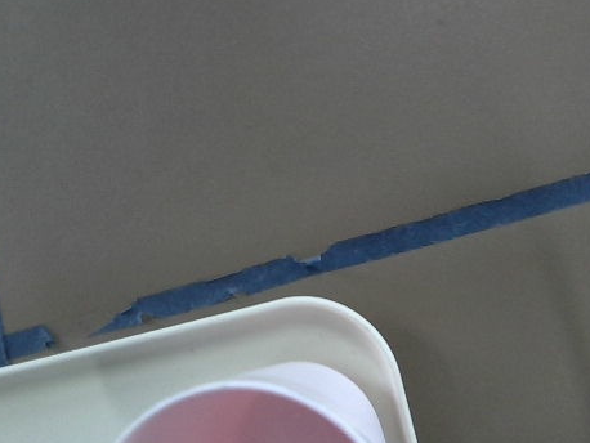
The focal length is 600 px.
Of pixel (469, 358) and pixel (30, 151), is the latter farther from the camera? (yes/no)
Yes.
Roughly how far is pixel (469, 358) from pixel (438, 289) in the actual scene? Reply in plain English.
Measured in 3D, the distance from pixel (469, 358) to pixel (438, 289) is 2.7 cm.
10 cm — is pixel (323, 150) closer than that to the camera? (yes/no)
No.
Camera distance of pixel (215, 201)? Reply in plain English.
Along the camera's viewing axis, pixel (215, 201) is 23.4 cm out.
